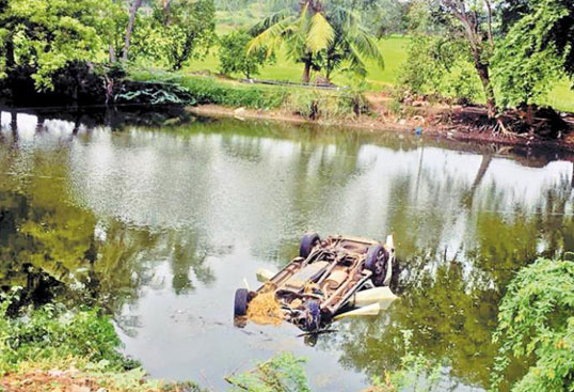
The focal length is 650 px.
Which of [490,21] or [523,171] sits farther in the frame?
[523,171]

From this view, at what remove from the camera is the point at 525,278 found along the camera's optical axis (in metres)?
4.84

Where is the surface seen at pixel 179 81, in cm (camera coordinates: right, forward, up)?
(-177, 1113, 189)

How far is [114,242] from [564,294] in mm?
5366

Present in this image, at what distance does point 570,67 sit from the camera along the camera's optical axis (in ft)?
27.8

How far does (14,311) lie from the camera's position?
19.5ft

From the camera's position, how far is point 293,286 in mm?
6423

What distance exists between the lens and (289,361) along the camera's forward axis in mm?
4663

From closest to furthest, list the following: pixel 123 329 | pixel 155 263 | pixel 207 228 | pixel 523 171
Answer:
pixel 123 329 → pixel 155 263 → pixel 207 228 → pixel 523 171

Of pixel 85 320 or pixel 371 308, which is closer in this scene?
pixel 85 320

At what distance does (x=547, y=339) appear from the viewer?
4321mm

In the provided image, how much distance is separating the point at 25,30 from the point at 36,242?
5.23 m

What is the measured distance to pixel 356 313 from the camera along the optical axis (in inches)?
251

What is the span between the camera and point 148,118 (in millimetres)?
15190

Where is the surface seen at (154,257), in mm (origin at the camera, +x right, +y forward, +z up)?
(-1527, 7676, -718)

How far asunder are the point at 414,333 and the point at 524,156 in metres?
10.9

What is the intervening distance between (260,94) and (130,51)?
14731 millimetres

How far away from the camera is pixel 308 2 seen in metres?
19.0

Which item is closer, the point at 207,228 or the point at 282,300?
the point at 282,300

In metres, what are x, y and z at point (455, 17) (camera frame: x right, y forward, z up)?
(1.16, 4.47, 1.23)

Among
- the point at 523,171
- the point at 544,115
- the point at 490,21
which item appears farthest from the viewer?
the point at 544,115

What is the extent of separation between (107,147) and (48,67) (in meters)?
10.3

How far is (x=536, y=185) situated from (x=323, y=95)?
28.2 ft
